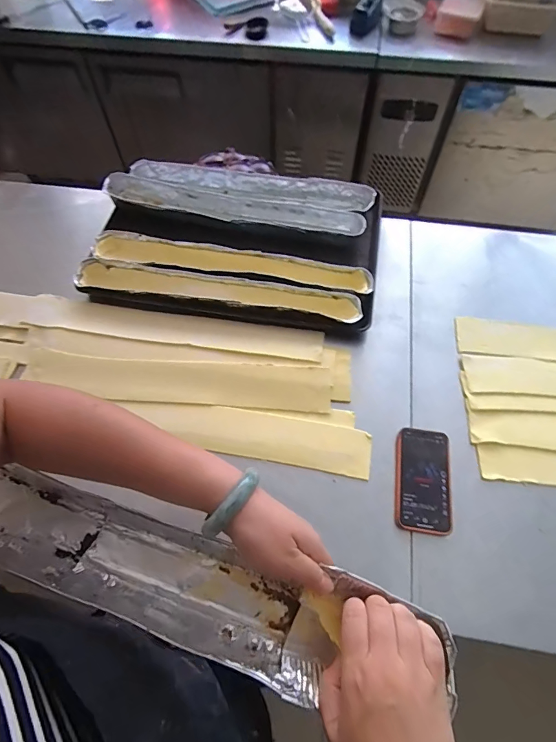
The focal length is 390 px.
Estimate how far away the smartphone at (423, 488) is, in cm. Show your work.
Edges: (422, 429), (422, 534)
Real size parallel to the image plane ≈ 16.7 cm
Size in pixels = 534 − 429 = 105 px
Distance = focal length × real size ÷ size in pixels = 390 × 16.7 ÷ 105 = 62.0 cm
